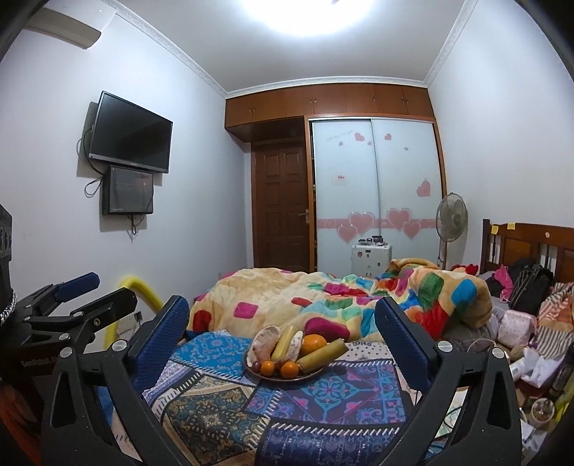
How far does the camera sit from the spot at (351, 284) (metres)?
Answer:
1.214
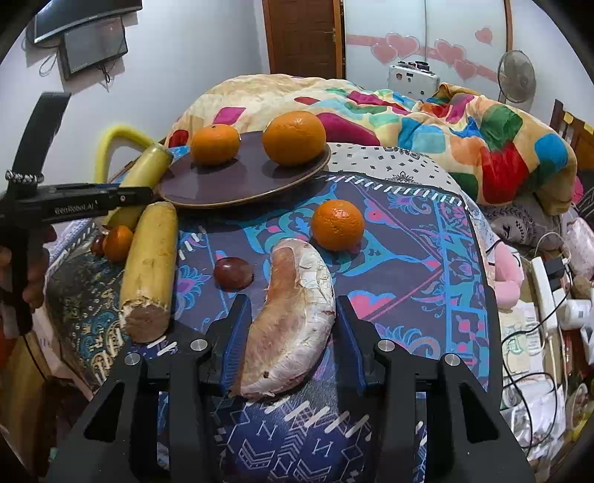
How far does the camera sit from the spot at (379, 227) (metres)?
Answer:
0.173
